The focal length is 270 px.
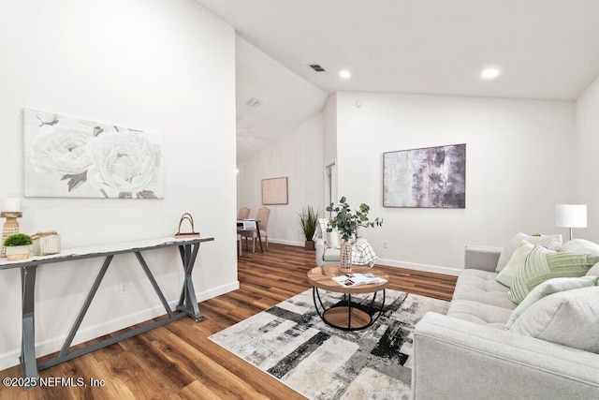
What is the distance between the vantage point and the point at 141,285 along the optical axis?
2.54 m

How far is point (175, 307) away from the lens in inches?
110

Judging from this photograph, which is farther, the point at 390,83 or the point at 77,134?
the point at 390,83

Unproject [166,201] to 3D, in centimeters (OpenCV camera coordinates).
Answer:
(-136, 2, 271)

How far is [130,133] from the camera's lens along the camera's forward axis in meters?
2.43

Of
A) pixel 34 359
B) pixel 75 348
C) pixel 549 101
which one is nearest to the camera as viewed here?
pixel 34 359

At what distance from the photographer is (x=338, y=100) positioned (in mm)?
4688

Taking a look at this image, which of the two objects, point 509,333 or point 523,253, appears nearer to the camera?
point 509,333

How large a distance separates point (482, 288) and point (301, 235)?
4515mm

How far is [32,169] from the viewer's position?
1.92 m

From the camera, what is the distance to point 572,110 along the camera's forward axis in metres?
3.36

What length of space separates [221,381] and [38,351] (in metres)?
1.45

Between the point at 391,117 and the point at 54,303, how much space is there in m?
4.61

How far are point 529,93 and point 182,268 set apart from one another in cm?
465

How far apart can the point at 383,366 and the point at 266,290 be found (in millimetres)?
1820

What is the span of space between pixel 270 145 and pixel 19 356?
587 cm

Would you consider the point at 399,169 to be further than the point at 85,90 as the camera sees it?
Yes

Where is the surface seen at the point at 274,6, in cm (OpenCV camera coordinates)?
(-26, -201, 277)

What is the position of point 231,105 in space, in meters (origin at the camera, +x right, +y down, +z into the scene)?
(-0.85, -1.19, 3.35)

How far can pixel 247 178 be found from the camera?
7672 mm

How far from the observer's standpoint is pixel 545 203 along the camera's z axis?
349 centimetres

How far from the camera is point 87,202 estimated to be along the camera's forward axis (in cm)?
220

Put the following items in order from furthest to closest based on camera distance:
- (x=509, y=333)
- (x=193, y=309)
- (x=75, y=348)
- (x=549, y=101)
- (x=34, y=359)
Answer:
(x=549, y=101)
(x=193, y=309)
(x=75, y=348)
(x=34, y=359)
(x=509, y=333)
